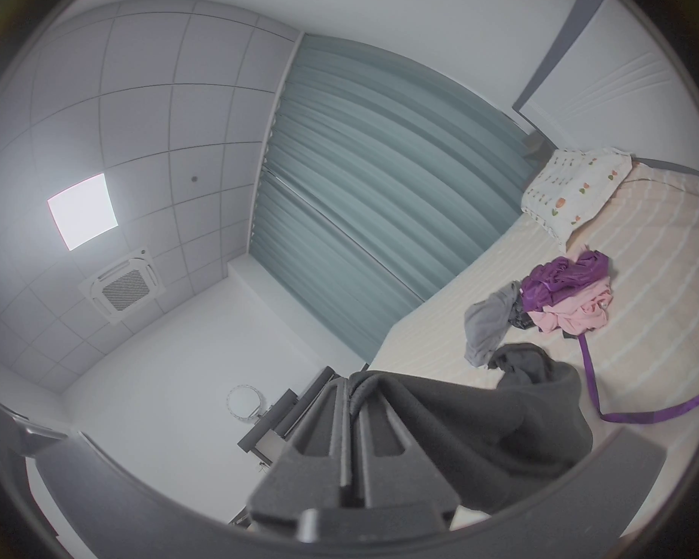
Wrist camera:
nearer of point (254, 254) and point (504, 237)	point (504, 237)
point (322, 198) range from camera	2.02 m
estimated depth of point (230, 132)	1.53 m
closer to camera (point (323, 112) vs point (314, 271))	point (323, 112)
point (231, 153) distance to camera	1.74 m
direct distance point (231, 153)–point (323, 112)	1.11 m
